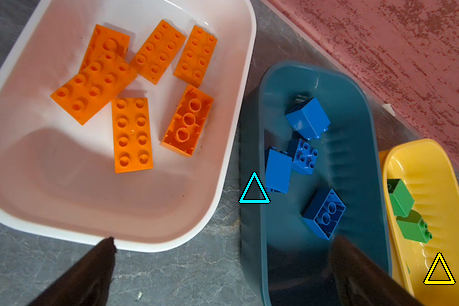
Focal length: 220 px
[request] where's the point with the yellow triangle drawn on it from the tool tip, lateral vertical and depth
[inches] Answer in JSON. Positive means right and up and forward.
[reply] {"right_in": 13.3, "up_in": -9.8, "forward_in": 5.6}
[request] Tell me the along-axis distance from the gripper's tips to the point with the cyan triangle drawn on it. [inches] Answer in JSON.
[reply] {"value_in": 3.8}
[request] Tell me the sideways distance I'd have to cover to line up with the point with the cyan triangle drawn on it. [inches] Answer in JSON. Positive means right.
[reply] {"right_in": 1.2}
